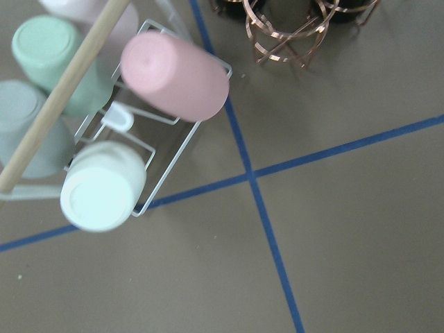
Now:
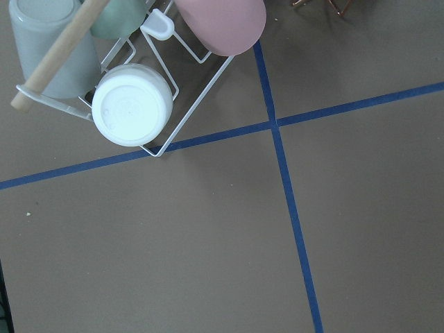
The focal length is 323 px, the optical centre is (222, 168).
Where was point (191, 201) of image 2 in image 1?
[176, 256]
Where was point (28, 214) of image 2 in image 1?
[20, 276]
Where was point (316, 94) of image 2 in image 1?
[288, 144]
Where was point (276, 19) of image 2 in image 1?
[243, 74]
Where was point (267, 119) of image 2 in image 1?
[244, 171]
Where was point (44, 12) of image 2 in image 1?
[11, 110]
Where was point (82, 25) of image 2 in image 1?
[46, 125]
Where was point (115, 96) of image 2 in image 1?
[82, 189]
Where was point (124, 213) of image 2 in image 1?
[112, 271]
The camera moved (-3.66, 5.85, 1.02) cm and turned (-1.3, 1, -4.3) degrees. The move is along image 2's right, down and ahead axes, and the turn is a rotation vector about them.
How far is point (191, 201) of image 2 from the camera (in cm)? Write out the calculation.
Same point in image 1: (176, 256)
Lens distortion: small
Without the rotation = (176, 256) rotated by (1.3, -1, 4.3) degrees = (164, 245)
Parallax in y = 245 - 201 = 44 px
Pixels from centre = 245 - 168 = 77 px
Depth = (focal length * move down - pixels from centre * move ahead) / parallax = (323 * 5.85 - 77 * 1.02) / 44 = (1889.55 - 78.54) / 44 = 1811.01 / 44 = 41.2 cm
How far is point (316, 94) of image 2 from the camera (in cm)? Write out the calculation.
Same point in image 1: (288, 144)
Lens distortion: small
Without the rotation = (288, 144) rotated by (1.3, -1, 4.3) degrees = (284, 142)
Parallax in y = 142 - 94 = 48 px
Pixels from centre = 142 - 168 = -26 px
Depth = (focal length * move down - pixels from centre * move ahead) / parallax = (323 * 5.85 - (-26) * 1.02) / 48 = (1889.55 - (-26.52)) / 48 = 1916.07 / 48 = 39.9 cm
